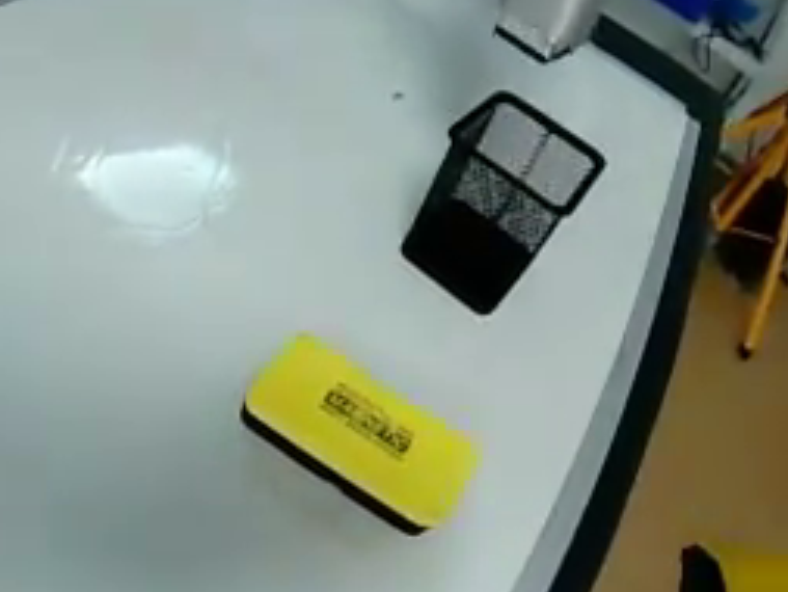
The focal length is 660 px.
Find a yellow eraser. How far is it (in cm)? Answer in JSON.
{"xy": [313, 403], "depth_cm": 30.0}
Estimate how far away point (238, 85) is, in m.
0.484
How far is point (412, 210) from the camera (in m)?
0.436
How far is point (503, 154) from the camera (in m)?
0.394
